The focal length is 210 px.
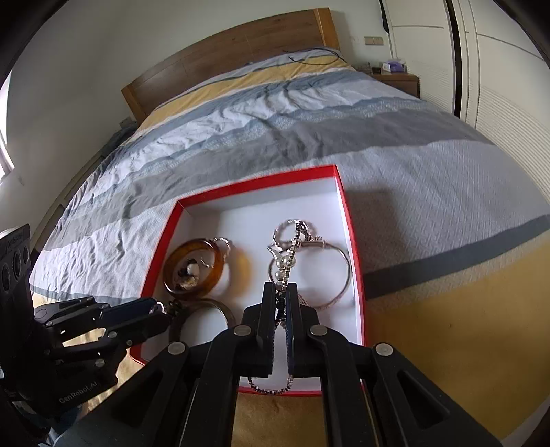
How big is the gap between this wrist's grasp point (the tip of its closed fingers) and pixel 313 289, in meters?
0.06

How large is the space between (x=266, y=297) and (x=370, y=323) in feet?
0.30

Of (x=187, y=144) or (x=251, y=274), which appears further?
(x=187, y=144)

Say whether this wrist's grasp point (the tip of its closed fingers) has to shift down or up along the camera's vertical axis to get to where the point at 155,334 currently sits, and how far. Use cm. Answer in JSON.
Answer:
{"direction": "down", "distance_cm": 3.9}

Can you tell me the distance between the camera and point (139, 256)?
27.4 cm

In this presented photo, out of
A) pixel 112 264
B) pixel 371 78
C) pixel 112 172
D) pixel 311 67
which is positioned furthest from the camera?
pixel 311 67

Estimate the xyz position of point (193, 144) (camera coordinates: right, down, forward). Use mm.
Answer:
(-235, -245, 509)

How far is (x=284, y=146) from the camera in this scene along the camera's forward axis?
332 mm

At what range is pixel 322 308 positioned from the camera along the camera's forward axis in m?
0.16

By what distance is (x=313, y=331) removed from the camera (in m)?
0.08

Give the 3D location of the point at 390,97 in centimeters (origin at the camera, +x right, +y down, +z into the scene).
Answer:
(28.4, -35.2, 40.6)

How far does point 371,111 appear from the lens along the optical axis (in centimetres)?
37.1

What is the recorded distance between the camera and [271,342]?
0.247 feet

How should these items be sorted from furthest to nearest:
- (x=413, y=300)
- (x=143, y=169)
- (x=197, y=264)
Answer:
(x=143, y=169) > (x=197, y=264) > (x=413, y=300)

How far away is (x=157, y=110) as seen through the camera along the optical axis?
114.7cm

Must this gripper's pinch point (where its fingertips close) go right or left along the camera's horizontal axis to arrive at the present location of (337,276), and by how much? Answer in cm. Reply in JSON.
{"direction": "right", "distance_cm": 4.8}

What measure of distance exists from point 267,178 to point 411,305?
189 millimetres

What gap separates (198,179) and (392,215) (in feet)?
1.03

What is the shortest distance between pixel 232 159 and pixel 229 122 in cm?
27.7

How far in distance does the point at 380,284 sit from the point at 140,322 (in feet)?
0.62

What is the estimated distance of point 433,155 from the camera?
0.23 metres

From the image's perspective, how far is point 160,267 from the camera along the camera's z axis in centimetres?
21.1

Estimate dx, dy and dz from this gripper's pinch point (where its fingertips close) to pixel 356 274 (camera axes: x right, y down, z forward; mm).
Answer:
(52, -8, 10)

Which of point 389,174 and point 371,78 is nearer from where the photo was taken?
point 389,174

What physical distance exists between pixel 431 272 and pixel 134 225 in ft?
1.46

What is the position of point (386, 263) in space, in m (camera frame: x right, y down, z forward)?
(0.092, 0.025, 0.165)

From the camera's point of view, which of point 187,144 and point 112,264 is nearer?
point 112,264
